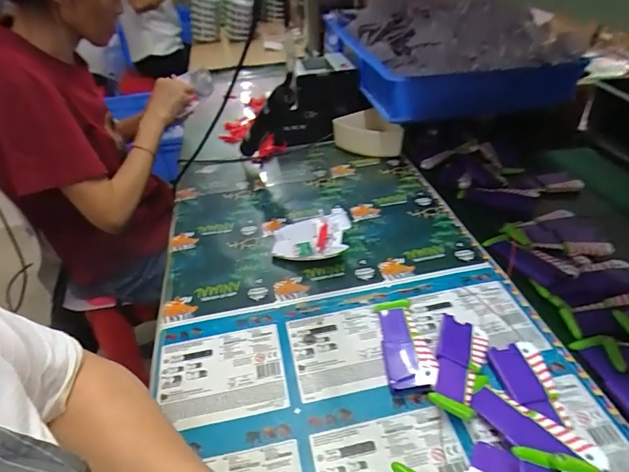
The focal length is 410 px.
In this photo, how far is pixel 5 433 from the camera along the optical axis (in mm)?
215

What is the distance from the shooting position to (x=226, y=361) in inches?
18.15

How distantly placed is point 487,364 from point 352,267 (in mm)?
209

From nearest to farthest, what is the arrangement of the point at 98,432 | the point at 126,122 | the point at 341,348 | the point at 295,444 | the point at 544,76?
the point at 98,432 < the point at 295,444 < the point at 341,348 < the point at 544,76 < the point at 126,122

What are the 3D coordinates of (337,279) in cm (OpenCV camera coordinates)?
(3.1, 5.8, 55.1)

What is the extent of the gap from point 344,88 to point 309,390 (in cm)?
57.4

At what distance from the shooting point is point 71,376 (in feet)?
1.121

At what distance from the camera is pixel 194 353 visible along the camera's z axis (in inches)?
18.51

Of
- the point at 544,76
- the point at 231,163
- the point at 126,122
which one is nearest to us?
the point at 544,76

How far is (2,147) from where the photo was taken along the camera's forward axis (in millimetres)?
610

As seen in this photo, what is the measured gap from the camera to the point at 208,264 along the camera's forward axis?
1.905 ft

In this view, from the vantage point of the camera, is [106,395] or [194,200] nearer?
[106,395]

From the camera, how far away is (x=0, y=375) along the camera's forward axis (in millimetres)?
241

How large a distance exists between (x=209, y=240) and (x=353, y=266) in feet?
0.739

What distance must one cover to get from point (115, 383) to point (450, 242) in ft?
1.497

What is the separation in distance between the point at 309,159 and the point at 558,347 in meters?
0.526

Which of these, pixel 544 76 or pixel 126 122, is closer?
pixel 544 76

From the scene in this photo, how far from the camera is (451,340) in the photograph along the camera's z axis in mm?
441

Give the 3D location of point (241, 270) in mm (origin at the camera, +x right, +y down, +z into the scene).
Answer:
(-101, 48, 570)

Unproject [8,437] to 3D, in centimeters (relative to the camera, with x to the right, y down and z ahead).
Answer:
(-16.1, 10.6, 21.6)

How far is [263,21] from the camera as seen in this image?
1586mm

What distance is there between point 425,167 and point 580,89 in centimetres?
34.2
